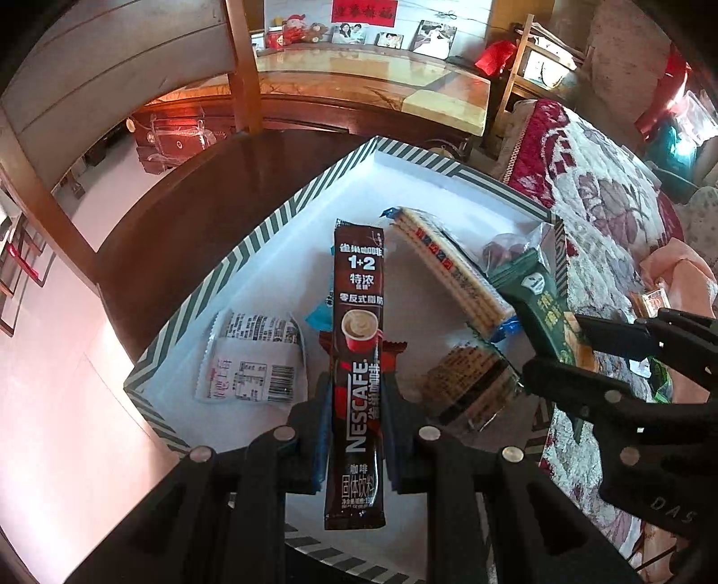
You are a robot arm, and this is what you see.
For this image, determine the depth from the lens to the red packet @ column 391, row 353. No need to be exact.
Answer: roughly 0.15 meters
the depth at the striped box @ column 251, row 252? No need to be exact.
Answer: roughly 0.18 meters
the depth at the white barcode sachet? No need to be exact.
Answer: roughly 0.15 meters
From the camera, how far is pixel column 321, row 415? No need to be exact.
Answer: roughly 0.09 meters
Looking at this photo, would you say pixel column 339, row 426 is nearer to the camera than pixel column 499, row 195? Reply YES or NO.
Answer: YES
